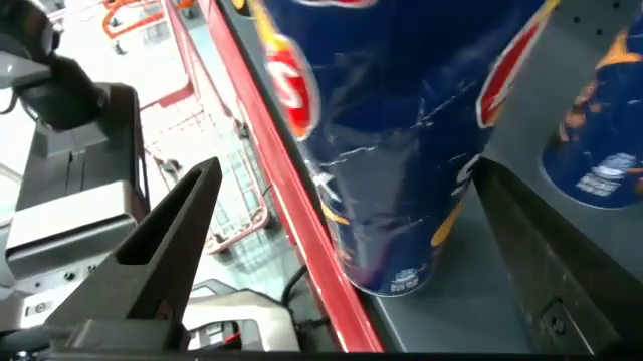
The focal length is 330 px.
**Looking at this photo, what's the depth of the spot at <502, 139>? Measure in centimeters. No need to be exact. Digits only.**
26

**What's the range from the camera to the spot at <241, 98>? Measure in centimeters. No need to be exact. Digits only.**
37

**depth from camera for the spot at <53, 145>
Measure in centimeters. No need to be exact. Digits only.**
43

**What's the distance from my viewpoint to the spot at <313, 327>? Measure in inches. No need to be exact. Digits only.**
36

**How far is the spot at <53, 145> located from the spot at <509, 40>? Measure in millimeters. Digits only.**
530

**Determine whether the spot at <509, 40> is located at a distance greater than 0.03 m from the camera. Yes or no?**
yes

